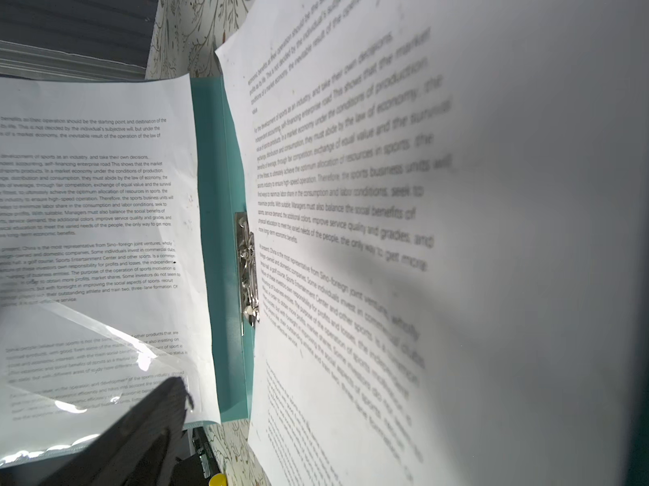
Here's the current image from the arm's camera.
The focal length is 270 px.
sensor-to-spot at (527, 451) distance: 6.6 cm.
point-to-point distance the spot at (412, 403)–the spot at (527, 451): 4.7 cm.
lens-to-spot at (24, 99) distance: 20.2 cm.
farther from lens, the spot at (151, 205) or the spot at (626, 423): The spot at (151, 205).
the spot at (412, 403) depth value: 10.8 cm.
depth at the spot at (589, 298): 6.5 cm.
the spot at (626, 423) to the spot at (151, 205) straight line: 28.1 cm.
